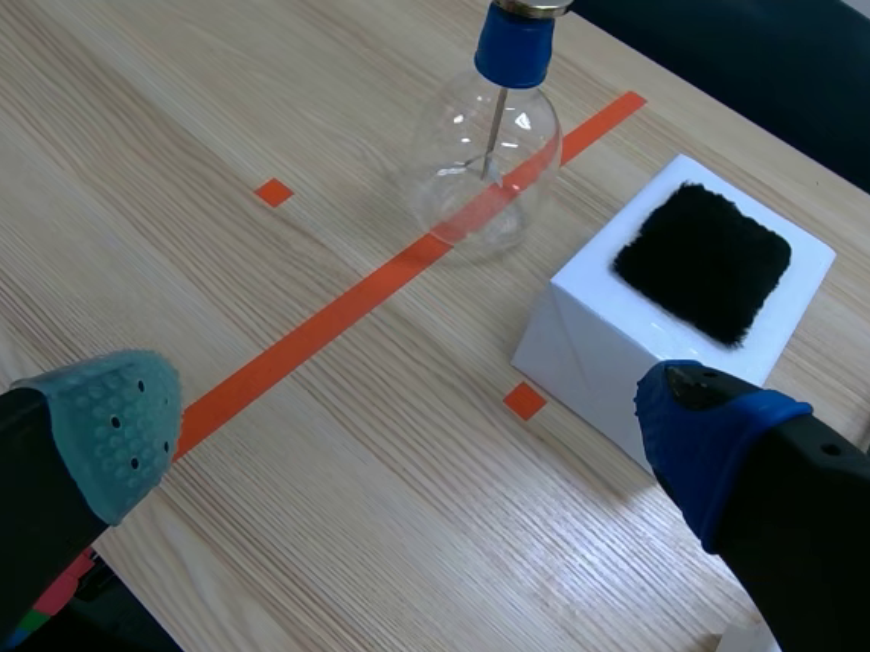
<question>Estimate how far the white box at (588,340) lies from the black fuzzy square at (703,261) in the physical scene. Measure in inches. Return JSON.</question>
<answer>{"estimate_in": 3.0}</answer>
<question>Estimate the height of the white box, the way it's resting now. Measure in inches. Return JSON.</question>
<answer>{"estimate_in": 3.3}</answer>
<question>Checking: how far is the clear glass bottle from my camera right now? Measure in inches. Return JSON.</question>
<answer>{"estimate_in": 13.2}</answer>
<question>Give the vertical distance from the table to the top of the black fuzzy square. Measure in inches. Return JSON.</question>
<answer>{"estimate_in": 3.4}</answer>
